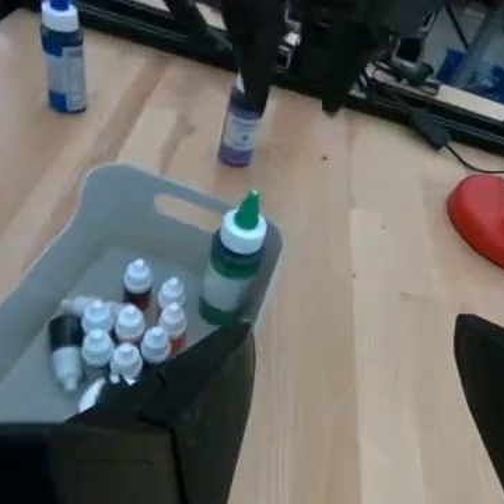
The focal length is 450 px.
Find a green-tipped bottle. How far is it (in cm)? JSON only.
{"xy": [237, 244], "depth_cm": 27.5}
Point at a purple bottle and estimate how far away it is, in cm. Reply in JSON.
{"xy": [241, 132], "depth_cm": 43.2}
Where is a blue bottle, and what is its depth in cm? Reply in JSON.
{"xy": [60, 23], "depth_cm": 37.8}
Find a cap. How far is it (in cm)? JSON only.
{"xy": [129, 322], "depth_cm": 27.2}
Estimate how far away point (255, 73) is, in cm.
30.5
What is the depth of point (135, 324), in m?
0.274
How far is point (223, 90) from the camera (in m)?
0.551
